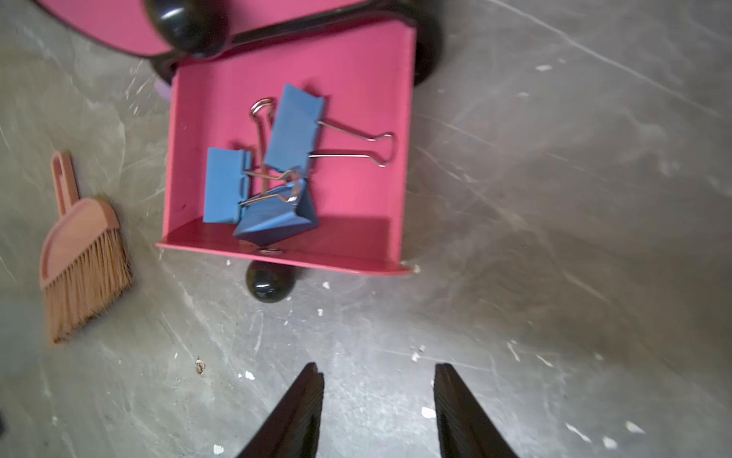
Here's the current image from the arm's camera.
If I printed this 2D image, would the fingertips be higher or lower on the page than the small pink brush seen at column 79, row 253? lower
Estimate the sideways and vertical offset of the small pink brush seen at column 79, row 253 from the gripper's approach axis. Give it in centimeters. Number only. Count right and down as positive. -29.8, 4.7
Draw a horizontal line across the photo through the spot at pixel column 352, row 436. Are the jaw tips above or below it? above
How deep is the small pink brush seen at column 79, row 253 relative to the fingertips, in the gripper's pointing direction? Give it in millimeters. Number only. 156
